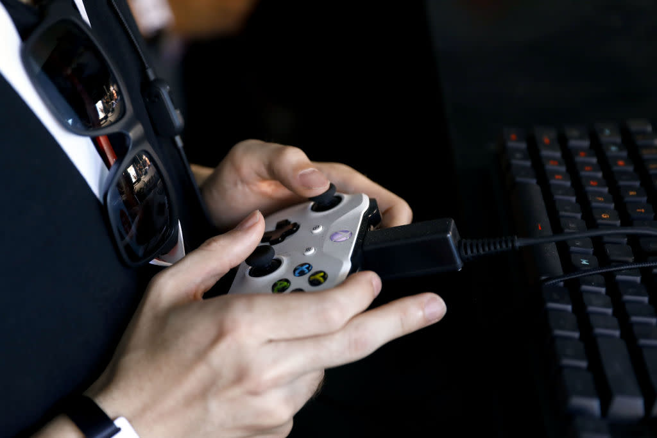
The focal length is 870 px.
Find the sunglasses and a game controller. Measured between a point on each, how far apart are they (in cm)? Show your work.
Sunglasses: pixel (110, 130), depth ≈ 40.6 cm
Game controller: pixel (309, 245), depth ≈ 45.0 cm
Gap across the image ≈ 10.7 cm
Depth gap = 45.0 - 40.6 = 4.4 cm
Straight-line distance = √(gap across the image² + depth gap²) = √(10.7² + 4.4²) = 11.6 cm
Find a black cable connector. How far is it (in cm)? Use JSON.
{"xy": [412, 249], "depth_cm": 43.2}
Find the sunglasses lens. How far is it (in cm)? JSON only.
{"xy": [141, 210], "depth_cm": 43.1}
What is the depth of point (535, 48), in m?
0.605
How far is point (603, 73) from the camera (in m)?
0.583
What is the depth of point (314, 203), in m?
0.483
